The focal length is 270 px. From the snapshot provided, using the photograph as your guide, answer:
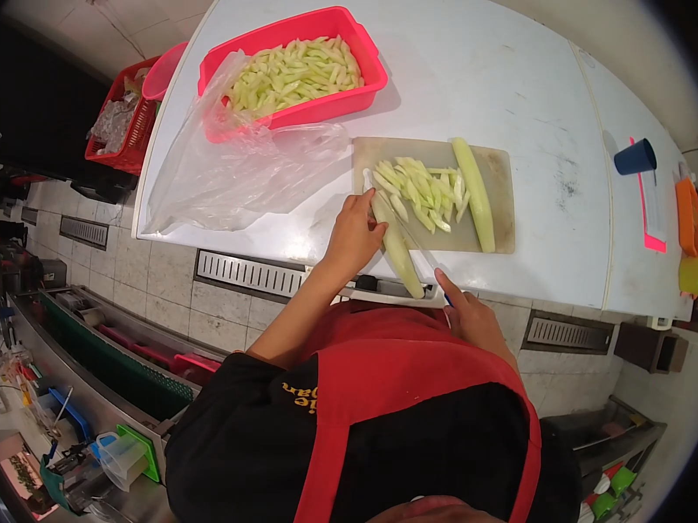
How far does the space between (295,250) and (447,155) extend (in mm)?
314

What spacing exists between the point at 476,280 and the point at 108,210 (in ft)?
7.856

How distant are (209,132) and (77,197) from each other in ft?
9.262

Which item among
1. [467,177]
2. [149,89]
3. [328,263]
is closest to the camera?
[328,263]

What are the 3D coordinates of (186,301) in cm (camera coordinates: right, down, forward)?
(-99.3, 24.5, 143.0)

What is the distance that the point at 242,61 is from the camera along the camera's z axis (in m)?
0.292

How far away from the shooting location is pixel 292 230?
17.40 inches

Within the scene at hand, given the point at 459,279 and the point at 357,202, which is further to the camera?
the point at 459,279

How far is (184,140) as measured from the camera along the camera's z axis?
33.4 centimetres

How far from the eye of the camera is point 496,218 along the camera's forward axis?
422 mm

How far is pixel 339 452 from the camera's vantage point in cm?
14.4

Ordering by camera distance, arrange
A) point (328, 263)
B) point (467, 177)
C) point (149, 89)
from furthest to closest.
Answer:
point (149, 89) → point (467, 177) → point (328, 263)

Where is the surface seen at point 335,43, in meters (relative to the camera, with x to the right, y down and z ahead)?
(-0.015, -0.423, 0.394)

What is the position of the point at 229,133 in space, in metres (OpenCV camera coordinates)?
(-0.173, -0.191, 0.336)

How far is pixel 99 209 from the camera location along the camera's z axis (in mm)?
1474

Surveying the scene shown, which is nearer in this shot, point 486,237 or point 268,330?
point 268,330

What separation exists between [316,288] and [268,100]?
32.0 centimetres

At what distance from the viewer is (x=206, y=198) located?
39.0cm

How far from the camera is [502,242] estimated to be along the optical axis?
0.424 meters

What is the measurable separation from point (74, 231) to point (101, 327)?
4.012 ft

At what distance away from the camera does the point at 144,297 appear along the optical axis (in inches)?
56.92

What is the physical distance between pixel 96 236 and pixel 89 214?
0.755 ft

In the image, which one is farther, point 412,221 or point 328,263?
point 412,221
